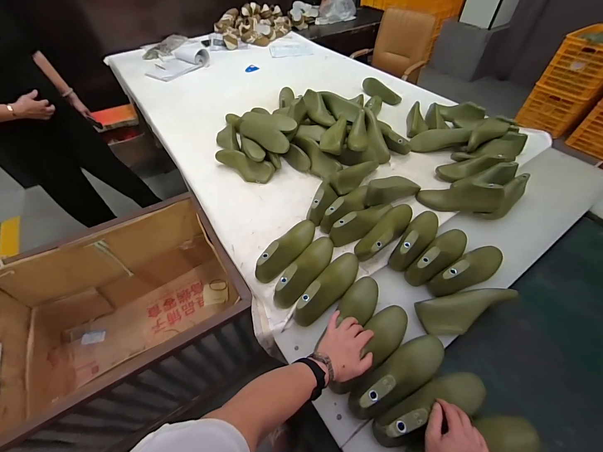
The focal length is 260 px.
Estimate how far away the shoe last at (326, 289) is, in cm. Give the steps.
Opposite edges: (357, 257), (295, 321)
True size: about 22.8 cm
Size in pixels = sqrt((357 - 295)^2 + (321 - 257)^2) = 89 px
Depth = focal length * true size / size in pixels = 260 * 22.8 / 89 = 66.6 cm
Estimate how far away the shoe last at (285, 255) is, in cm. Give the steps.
Opposite edges: (255, 277), (313, 223)
True size: about 22.5 cm
Size in pixels = sqrt((313 - 255)^2 + (277 - 223)^2) = 79 px
Depth = focal length * true size / size in pixels = 260 * 22.5 / 79 = 74.1 cm
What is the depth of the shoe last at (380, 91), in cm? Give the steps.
Opposite edges: (363, 80), (398, 103)
True size: about 22.6 cm
Size in pixels = sqrt((398 - 363)^2 + (103 - 80)^2) = 42 px
Depth = focal length * true size / size in pixels = 260 * 22.6 / 42 = 139.9 cm
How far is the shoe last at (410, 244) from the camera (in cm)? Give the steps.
Opposite edges: (436, 214), (389, 266)
True size: about 20.0 cm
Size in pixels = sqrt((436 - 389)^2 + (266 - 214)^2) = 70 px
Depth = focal length * true size / size in pixels = 260 * 20.0 / 70 = 74.3 cm
